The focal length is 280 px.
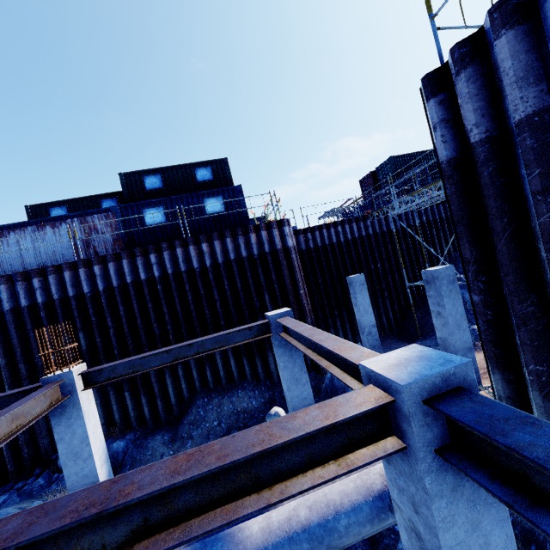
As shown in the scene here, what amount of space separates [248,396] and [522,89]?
1092 centimetres

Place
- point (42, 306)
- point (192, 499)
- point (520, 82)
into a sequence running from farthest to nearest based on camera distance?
point (42, 306) → point (520, 82) → point (192, 499)

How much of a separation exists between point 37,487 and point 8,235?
982 cm

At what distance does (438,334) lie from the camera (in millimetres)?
8359

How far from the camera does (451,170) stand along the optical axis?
3869 mm

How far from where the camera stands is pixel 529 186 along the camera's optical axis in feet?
9.85

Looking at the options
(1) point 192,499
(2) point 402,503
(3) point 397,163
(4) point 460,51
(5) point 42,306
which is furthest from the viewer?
(3) point 397,163

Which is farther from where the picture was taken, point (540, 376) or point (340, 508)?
point (340, 508)

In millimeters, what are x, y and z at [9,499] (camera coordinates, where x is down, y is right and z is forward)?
(7004, -8289, 8570)

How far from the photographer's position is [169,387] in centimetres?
1058

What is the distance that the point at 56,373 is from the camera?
5.92 m

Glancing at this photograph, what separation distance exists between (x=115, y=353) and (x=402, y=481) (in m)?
10.7

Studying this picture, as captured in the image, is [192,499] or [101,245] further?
[101,245]

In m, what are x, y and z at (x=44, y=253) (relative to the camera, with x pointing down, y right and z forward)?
(-0.96, -10.14, 12.09)

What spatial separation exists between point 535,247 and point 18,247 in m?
16.6

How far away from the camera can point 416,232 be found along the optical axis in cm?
1795

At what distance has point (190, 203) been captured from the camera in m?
13.5

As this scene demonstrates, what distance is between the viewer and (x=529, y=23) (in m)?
2.79

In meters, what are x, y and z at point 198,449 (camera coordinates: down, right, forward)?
(1.27, -0.56, 2.00)

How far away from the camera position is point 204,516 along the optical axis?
6.06 feet

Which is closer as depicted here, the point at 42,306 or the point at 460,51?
the point at 460,51

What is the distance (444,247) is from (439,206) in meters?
2.71

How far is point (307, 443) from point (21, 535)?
1772 mm
